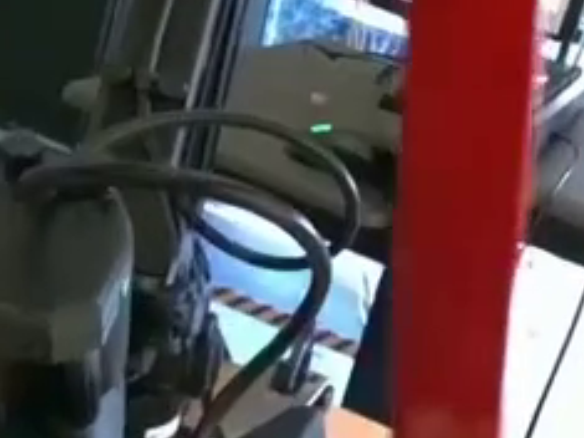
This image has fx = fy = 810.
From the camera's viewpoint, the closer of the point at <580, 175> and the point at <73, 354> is the point at <73, 354>.
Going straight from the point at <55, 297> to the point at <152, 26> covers 168 millimetres.
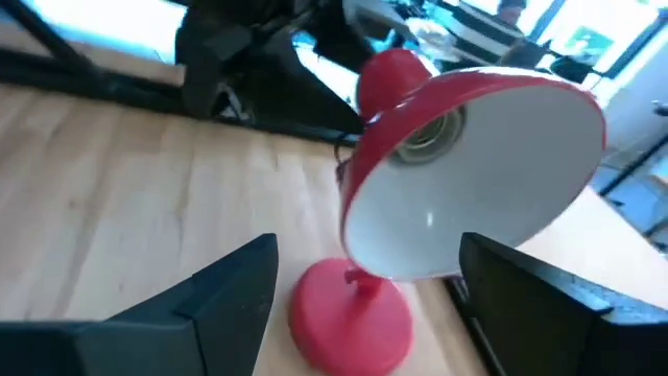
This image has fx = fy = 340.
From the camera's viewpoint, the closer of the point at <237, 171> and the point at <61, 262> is the point at <61, 262>.
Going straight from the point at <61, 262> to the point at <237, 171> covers 247 millimetres.
